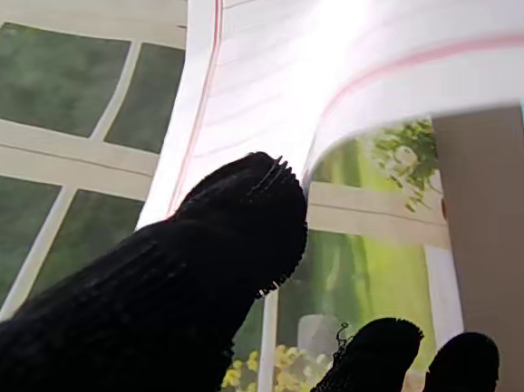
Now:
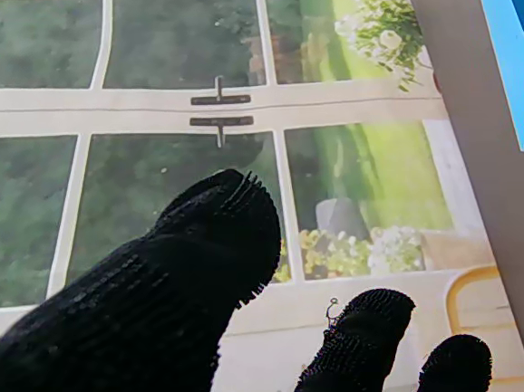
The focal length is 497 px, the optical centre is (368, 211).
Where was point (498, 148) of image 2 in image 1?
[511, 303]
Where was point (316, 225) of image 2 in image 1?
[296, 343]
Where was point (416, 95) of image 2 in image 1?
[422, 218]
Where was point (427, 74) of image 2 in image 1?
[436, 199]
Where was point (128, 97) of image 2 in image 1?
[128, 156]
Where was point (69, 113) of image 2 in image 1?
[60, 160]
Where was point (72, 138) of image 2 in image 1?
[54, 189]
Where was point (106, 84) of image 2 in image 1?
[108, 138]
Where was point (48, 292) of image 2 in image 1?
out of view
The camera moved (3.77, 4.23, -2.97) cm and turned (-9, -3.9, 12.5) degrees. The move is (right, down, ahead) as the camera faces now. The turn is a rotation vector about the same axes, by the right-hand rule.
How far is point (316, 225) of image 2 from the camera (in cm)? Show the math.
Match in image 1: (296, 343)
Lens distortion: small
With the camera's turn undone = (296, 343) rotated by (9, 3.9, -12.5) degrees = (353, 270)
Disparity in y = 270 - 225 = 45 px
Pixels from centre = 270 - 211 = 59 px
Depth = (focal length * move down - pixels from centre * move ahead) / disparity = (497 * 4.23 - 59 * (-2.97)) / 45 = (2102.31 - (-175.23)) / 45 = 2277.54 / 45 = 50.6 cm
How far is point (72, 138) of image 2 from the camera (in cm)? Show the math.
Match in image 1: (54, 189)
Lens distortion: small
With the camera's turn undone = (54, 189) rotated by (9, 3.9, -12.5) degrees = (91, 176)
Disparity in y = 176 - 138 = 38 px
Pixels from centre = 176 - 211 = -35 px
Depth = (focal length * move down - pixels from centre * move ahead) / disparity = (497 * 4.23 - (-35) * (-2.97)) / 38 = (2102.31 - 103.95) / 38 = 1998.36 / 38 = 52.6 cm
